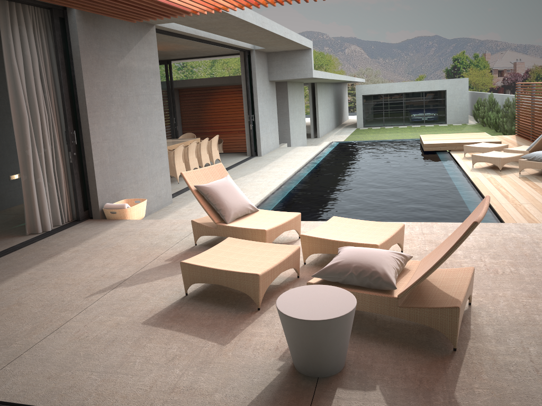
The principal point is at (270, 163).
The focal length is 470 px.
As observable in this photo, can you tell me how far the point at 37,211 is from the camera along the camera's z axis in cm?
604

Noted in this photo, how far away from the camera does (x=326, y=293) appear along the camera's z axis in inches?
112

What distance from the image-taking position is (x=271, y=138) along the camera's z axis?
15.8 metres

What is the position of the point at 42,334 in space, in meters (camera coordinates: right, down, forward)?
(-1.66, 1.24, 3.39)

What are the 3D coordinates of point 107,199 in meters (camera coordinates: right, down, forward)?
(-2.40, 0.52, 6.87)

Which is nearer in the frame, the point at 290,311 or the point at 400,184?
the point at 290,311

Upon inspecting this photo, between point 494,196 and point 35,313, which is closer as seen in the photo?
point 35,313

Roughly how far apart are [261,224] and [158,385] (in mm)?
2340

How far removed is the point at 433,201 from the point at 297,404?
5.89m

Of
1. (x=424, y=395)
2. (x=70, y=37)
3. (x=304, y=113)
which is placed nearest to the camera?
(x=424, y=395)

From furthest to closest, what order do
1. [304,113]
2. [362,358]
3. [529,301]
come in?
[304,113]
[529,301]
[362,358]

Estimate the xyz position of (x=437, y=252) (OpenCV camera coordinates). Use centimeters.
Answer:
(118, 63, 330)

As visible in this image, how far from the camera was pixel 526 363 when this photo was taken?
2.68 m

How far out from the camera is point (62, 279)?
445cm

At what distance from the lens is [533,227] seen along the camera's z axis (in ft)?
16.7

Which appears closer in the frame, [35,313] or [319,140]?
[35,313]

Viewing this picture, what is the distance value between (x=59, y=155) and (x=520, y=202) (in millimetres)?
6866

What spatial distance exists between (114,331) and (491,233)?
3.85m

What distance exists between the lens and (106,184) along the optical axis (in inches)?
270

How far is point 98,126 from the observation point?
264 inches

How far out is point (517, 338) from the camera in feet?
9.67

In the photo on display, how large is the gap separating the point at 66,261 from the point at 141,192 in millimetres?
2866

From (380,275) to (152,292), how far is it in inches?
79.0
